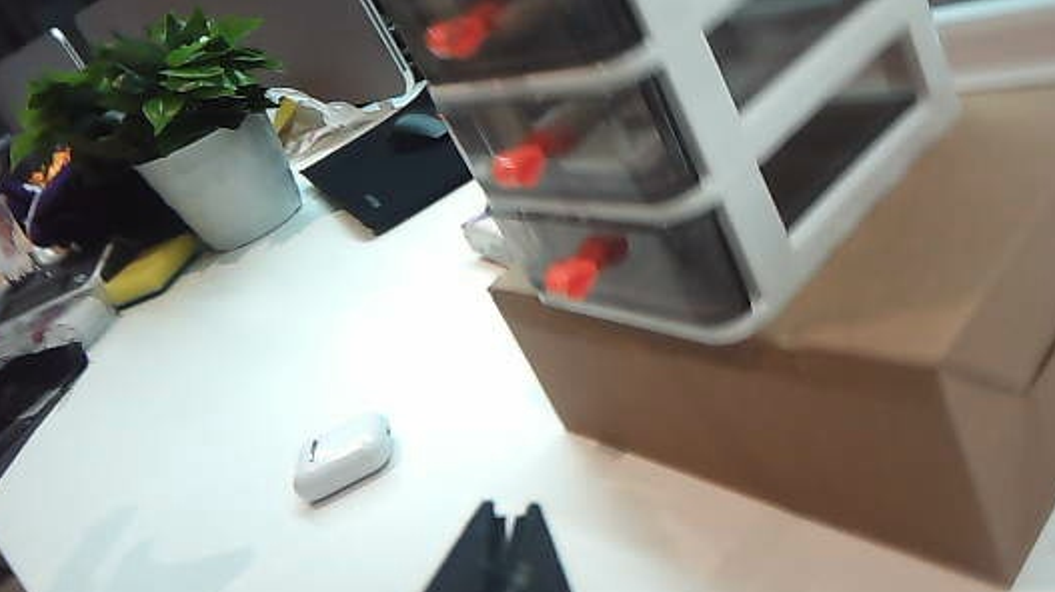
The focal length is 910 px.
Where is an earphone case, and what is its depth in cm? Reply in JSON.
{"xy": [343, 457], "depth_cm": 51.0}
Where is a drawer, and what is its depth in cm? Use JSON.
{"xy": [687, 41], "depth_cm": 28.8}
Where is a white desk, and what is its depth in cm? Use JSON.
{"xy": [249, 351], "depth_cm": 76.4}
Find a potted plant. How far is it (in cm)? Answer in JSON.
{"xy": [177, 121], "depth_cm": 96.4}
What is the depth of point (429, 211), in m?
0.89
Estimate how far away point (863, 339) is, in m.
0.29
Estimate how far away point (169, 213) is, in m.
1.12
